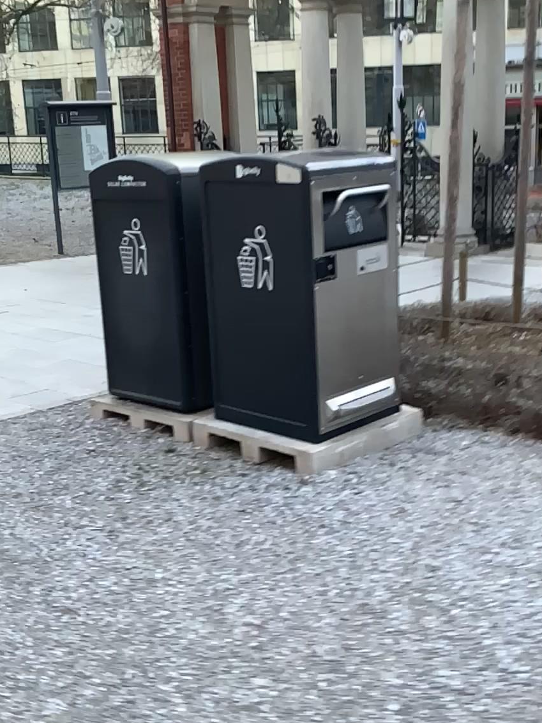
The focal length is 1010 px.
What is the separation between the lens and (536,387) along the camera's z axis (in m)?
4.74

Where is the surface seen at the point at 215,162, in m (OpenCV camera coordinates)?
(-0.25, -0.92, 4.67)

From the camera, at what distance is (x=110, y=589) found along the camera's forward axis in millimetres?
3449

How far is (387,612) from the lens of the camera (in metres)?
3.19

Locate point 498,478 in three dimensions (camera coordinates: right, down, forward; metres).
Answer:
(0.96, 0.50, 4.27)

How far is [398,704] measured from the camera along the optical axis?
2687 millimetres

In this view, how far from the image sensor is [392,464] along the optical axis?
449 centimetres

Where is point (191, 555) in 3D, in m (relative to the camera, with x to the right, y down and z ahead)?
(-0.28, 0.70, 3.69)

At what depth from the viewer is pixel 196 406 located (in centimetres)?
501

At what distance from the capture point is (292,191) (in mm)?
4259

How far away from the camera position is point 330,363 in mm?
4471

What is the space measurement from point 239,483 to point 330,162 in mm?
1438

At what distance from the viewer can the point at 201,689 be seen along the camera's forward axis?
282 cm
